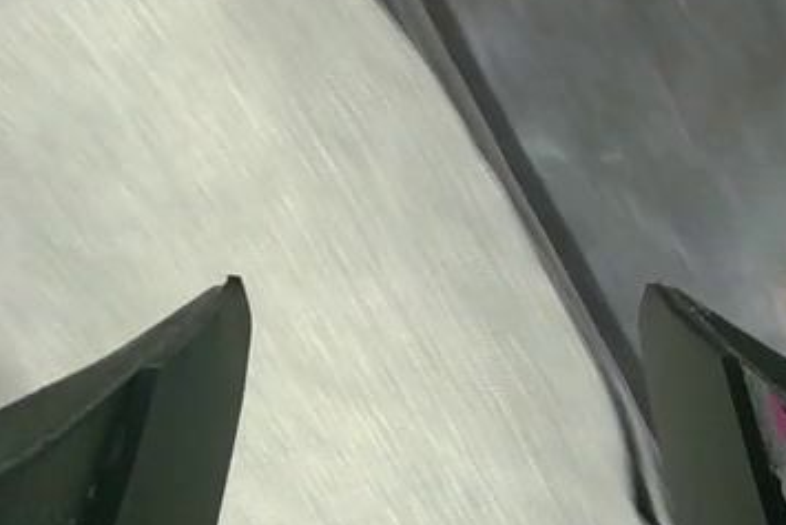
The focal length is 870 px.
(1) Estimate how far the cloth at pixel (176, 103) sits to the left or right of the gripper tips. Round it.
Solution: Something like 7cm left.
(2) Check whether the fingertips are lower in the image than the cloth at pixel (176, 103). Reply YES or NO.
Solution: YES.
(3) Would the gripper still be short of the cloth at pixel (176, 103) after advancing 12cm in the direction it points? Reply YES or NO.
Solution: NO
